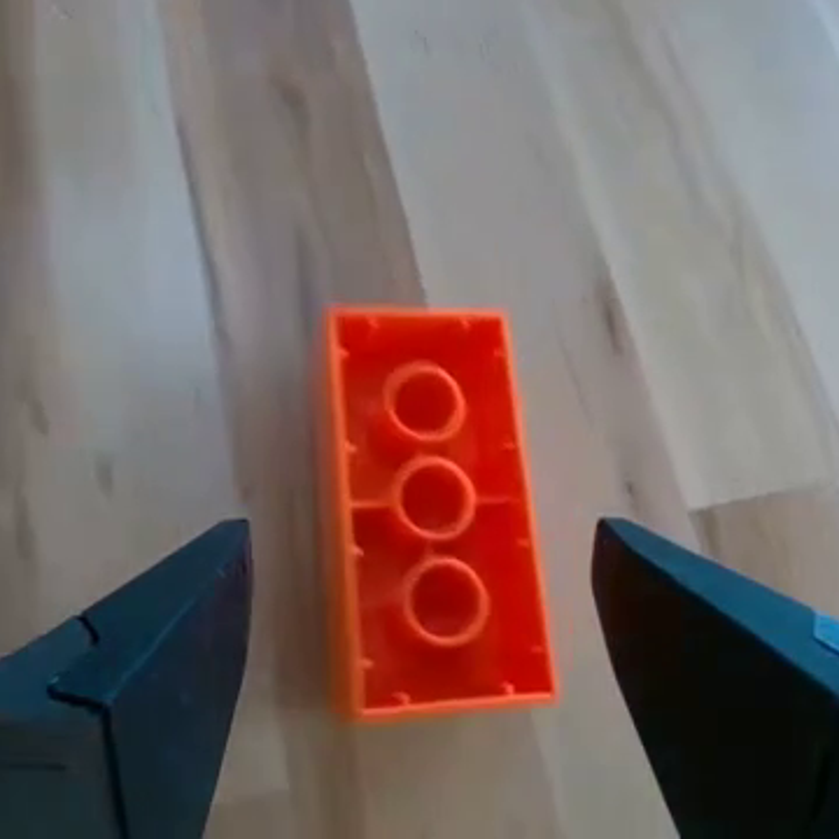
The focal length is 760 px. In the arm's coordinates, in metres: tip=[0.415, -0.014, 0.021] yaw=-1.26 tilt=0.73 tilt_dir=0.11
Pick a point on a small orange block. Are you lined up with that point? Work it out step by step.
Small orange block: pixel (425, 499)
Spot straight below the gripper: (417, 562)
Error right in the picture: about 0.002 m
Error up in the picture: about 0.010 m
Picture right, in the arm's axes = (cos(yaw), sin(yaw)) = (cos(-1.26), sin(-1.26)) = (0.306, -0.952)
Picture up, in the arm's axes = (-sin(yaw), cos(yaw)) = (0.952, 0.306)
Move = error right * picture right + error up * picture up = 0.002 * (0.306, -0.952) + 0.010 * (0.952, 0.306) = (0.010, 0.001) m
New position = tip + move = (0.415, -0.014) + (0.010, 0.001) = (0.425, -0.013) m
Distance to move = sqrt(0.010^2 + 0.001^2) = 0.010 m
Lined up (within 0.02 m)? 0.010 < 0.02, so yes
